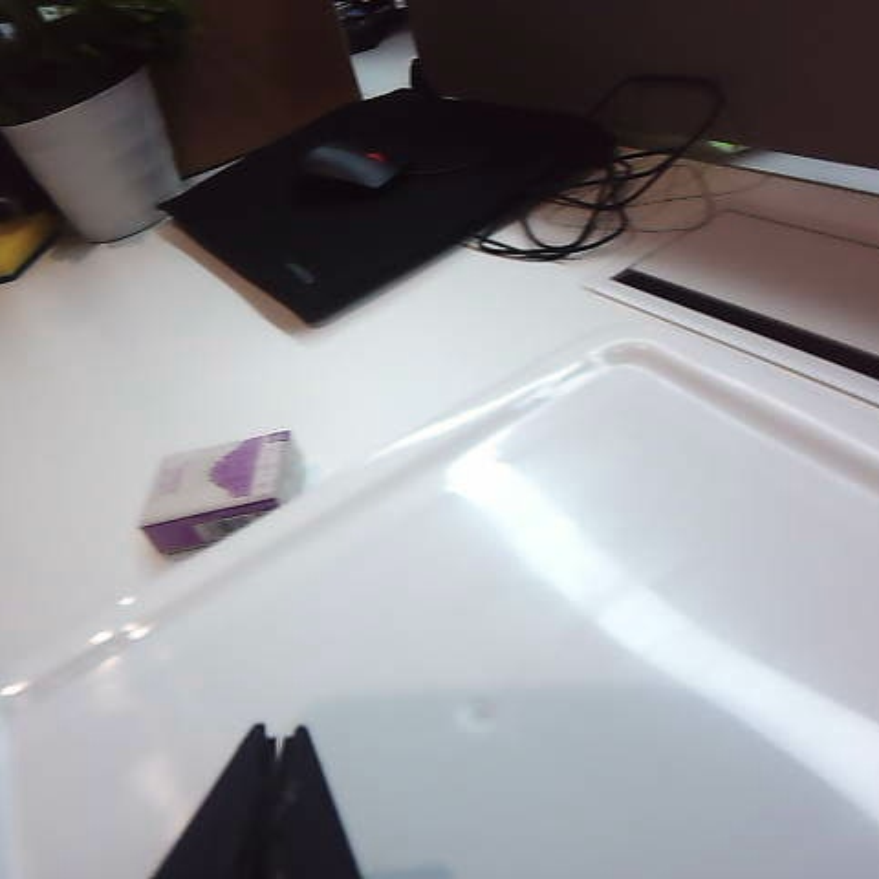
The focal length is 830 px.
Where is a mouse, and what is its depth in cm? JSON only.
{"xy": [336, 160], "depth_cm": 67.9}
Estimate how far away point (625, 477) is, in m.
0.376
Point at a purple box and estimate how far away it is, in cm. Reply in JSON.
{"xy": [213, 489], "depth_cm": 41.7}
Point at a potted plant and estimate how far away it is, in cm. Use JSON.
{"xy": [54, 72], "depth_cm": 76.3}
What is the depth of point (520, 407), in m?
0.439
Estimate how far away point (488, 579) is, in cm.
35.3
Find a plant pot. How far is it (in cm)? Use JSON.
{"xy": [99, 154], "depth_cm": 79.7}
